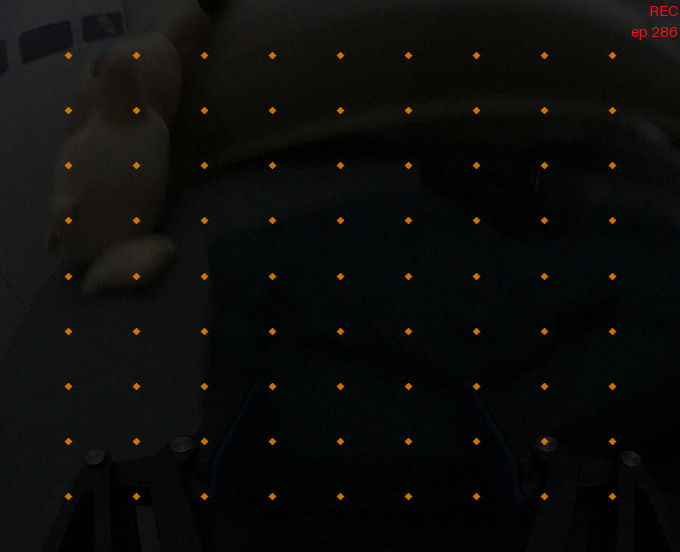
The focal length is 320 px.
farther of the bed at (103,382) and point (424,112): point (424,112)
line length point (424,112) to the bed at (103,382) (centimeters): 50
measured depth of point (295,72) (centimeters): 40
